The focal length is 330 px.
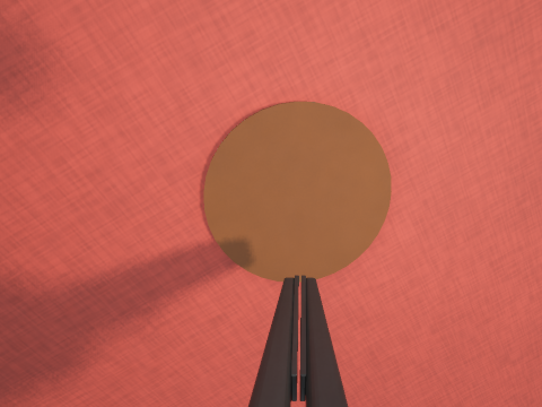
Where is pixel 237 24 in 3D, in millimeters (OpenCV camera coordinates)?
(-14, -78, 144)

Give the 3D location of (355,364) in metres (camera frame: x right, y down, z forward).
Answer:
(0.058, 0.110, 0.218)

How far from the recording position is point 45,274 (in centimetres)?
17.6

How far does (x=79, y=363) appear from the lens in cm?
19.6

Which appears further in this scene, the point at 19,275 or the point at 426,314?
the point at 426,314

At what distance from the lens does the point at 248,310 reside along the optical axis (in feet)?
0.639

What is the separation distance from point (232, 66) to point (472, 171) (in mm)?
143

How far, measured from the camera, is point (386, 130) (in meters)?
0.165

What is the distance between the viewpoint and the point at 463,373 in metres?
0.233

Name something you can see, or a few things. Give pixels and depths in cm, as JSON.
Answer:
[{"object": "coaster", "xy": [297, 191], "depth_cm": 16.8}]

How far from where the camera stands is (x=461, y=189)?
18.0 cm

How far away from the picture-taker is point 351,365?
0.218m

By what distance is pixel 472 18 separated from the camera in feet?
0.489

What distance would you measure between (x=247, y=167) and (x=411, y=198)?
0.094 meters

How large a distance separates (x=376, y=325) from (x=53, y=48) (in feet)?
0.728

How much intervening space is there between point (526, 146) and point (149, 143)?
204 millimetres
